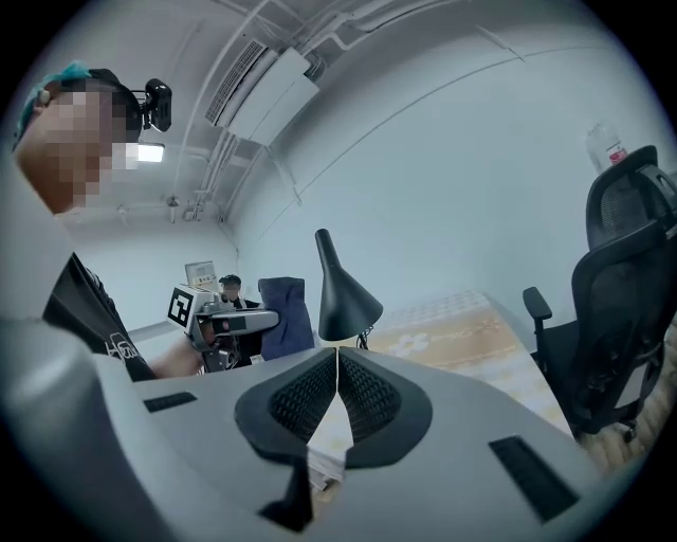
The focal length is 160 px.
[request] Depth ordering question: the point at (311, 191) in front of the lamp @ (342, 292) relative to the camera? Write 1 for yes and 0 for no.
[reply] 0
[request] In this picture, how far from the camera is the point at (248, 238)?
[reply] The camera is 2.32 m from the point at (248, 238).
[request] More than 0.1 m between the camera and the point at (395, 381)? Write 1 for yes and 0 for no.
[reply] 0
